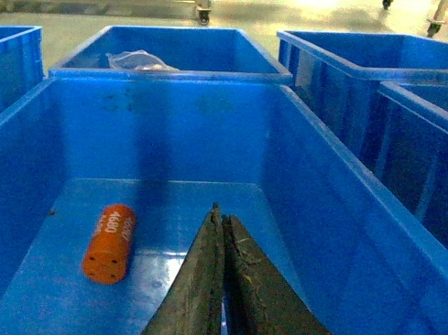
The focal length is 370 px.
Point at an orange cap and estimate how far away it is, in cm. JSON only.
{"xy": [105, 260], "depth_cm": 36.3}
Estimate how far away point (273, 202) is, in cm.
48.6
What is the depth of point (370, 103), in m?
0.515
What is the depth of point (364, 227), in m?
0.254
